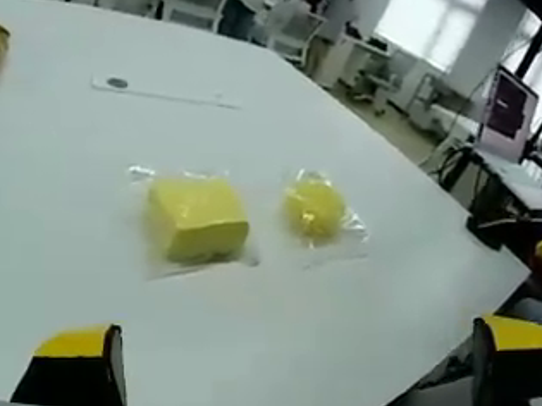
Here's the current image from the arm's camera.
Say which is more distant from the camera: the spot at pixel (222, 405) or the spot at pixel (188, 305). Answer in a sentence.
Of the spot at pixel (222, 405) and the spot at pixel (188, 305), the more distant from the viewpoint is the spot at pixel (188, 305).
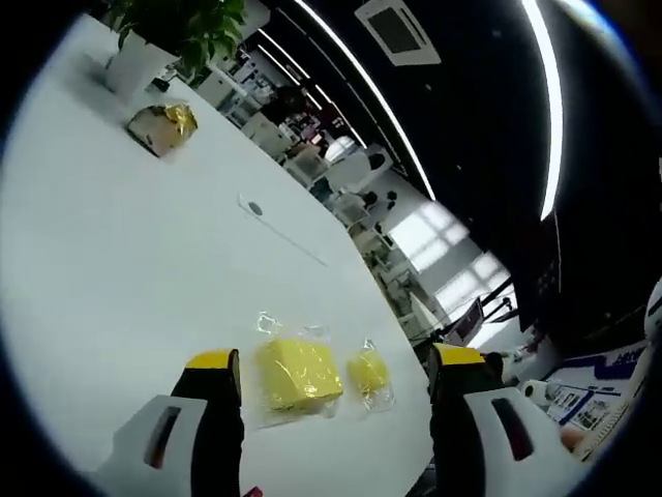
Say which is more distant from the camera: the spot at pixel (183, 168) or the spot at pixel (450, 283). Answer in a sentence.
Of the spot at pixel (183, 168) and the spot at pixel (450, 283), the more distant from the viewpoint is the spot at pixel (450, 283).
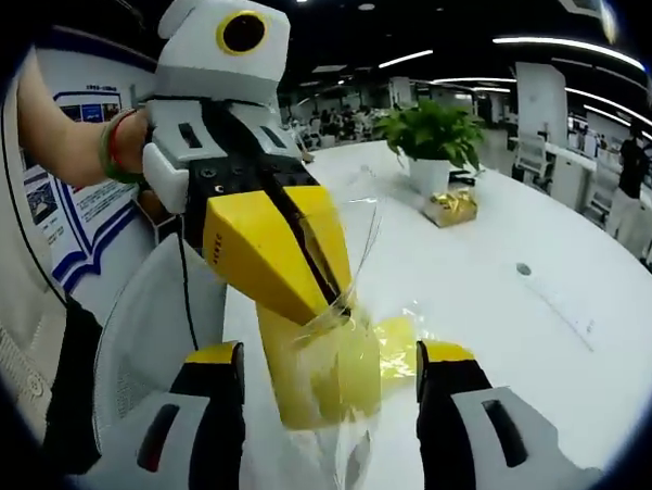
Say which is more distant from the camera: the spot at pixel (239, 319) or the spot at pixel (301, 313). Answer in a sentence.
Of the spot at pixel (239, 319) and the spot at pixel (301, 313), the more distant from the viewpoint is the spot at pixel (239, 319).
